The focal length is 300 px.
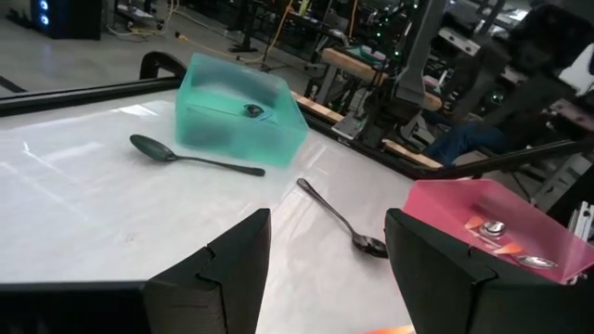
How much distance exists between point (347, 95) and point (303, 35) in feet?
6.281

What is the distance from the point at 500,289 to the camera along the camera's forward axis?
5.4 cm

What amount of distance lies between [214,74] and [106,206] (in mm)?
390

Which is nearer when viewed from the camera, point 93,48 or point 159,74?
point 159,74

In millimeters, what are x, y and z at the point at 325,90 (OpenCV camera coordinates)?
(161, -508, 1919)

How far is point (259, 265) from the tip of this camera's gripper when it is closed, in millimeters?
33

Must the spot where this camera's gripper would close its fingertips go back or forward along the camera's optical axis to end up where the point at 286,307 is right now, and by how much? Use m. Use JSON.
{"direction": "forward", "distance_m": 0.149}

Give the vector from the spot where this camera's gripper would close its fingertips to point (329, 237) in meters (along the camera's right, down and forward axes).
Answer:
(0.025, 0.062, 0.249)

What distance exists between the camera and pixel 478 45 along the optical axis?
0.302 meters

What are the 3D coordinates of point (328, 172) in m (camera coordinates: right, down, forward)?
(0.046, 0.003, 0.499)

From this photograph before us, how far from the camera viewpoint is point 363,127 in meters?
0.615

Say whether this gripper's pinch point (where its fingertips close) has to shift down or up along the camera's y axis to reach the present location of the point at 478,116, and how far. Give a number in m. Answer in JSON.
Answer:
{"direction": "up", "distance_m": 0.071}

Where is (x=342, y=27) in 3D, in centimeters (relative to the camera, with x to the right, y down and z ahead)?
(56.1, -187.2, 392.6)

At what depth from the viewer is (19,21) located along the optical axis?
255.7 centimetres

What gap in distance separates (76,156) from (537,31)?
476mm

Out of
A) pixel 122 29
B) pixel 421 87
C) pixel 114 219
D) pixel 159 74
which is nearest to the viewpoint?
pixel 114 219

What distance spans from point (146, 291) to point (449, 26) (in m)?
0.373

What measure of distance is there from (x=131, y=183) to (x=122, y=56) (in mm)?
3015

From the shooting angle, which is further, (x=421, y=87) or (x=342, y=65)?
(x=342, y=65)

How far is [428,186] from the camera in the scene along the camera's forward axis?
45.7cm

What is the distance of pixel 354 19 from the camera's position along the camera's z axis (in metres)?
3.931

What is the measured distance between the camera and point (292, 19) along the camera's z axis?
3.809 m

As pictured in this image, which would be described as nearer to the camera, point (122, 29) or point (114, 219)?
point (114, 219)

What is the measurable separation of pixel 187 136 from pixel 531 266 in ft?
1.753

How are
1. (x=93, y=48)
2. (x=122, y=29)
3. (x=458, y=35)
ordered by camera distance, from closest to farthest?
(x=458, y=35)
(x=93, y=48)
(x=122, y=29)

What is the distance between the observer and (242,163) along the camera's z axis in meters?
0.428

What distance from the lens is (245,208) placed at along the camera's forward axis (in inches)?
13.78
